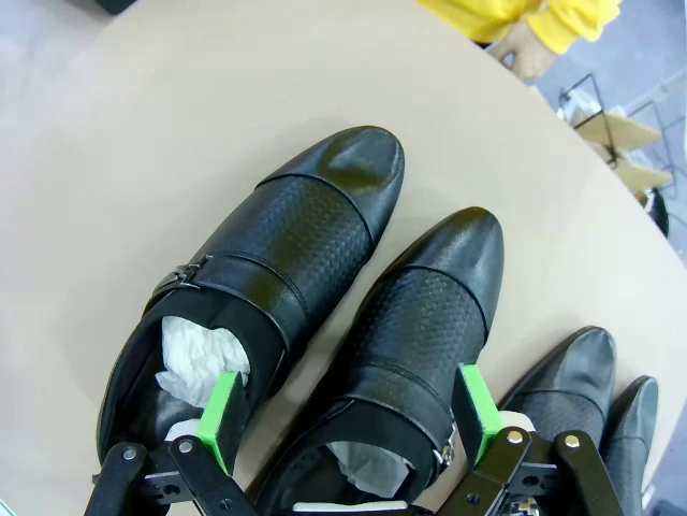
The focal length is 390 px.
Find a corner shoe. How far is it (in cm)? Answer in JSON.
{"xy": [284, 257], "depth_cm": 19.2}
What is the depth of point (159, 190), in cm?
25.3
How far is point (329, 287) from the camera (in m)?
0.207
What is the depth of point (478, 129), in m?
0.300
